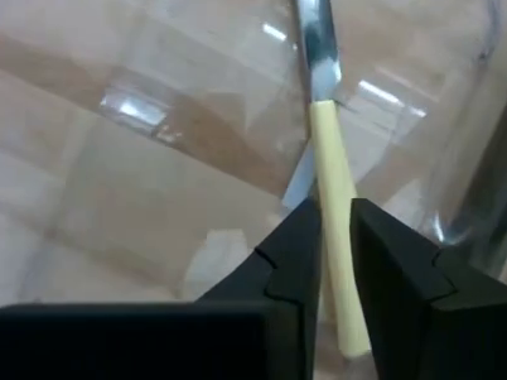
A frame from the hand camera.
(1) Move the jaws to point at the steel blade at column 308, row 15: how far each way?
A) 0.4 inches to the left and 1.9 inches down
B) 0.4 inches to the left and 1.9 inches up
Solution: B)
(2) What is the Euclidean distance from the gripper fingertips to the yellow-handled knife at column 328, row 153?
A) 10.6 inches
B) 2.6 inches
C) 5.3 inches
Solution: B)
